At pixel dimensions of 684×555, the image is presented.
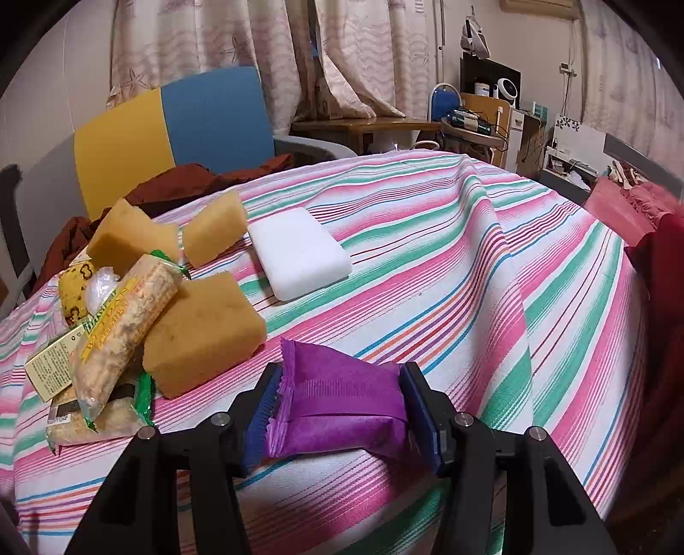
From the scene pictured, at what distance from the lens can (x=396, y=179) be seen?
13.71 inches

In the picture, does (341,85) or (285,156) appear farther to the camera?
(341,85)

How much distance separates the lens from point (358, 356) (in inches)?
5.43

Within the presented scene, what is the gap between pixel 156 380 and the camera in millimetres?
107

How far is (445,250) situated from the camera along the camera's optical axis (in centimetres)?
21.0

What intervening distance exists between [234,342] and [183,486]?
3.17 inches

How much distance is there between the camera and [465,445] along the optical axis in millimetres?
62

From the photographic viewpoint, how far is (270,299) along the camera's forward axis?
0.179m

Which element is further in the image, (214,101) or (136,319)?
(214,101)

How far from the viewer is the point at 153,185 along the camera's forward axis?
16.31 inches

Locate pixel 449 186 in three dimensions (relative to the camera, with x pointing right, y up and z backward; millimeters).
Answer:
(160, 163, -334)

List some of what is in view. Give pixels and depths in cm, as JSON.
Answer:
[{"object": "purple snack packet", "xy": [342, 401], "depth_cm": 9.2}, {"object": "striped tablecloth", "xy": [449, 256], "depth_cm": 20.2}, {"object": "big tan sponge", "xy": [205, 333], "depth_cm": 12.2}, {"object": "cluttered desk", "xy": [470, 120], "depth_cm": 116.5}, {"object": "white sponge", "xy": [299, 252], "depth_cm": 18.4}, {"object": "yellow-and-blue chair", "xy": [171, 128], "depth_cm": 61.1}]

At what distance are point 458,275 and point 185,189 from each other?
0.508 meters

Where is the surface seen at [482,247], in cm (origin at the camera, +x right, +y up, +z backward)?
(10.6, 3.9, -17.4)

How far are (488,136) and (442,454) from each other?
170.8cm

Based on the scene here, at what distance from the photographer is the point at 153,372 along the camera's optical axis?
10.4 cm

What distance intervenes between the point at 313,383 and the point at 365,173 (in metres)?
0.358

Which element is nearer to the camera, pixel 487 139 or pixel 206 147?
pixel 206 147
